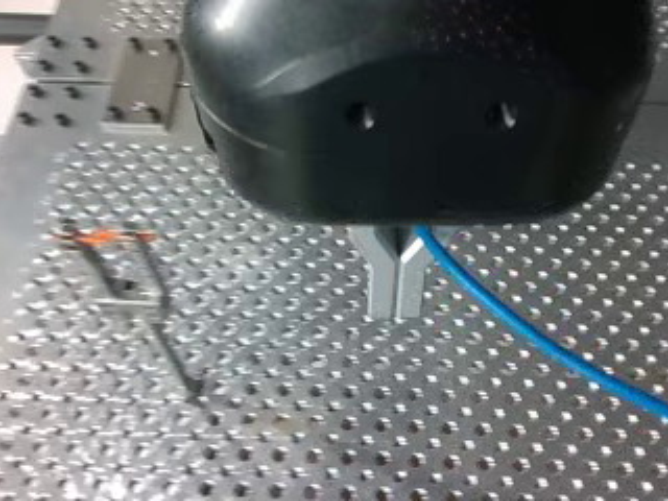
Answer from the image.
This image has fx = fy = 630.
How much depth separates the spot at (510, 456) from the spot at (176, 186) (cm)? Leave out the unit. Answer: 10.9
Which one is more distant from the lens: the spot at (115, 397) or the spot at (88, 147)? Answer: spot at (88, 147)
What is the depth value of the spot at (264, 351) (cm)? Leave out the unit. Answer: 40.3
the depth at the spot at (201, 468) (cm)? Leave out the unit. Answer: 36.5
Give me the depth of the spot at (57, 420). I need it in cm. Leave out the unit. Answer: 38.1
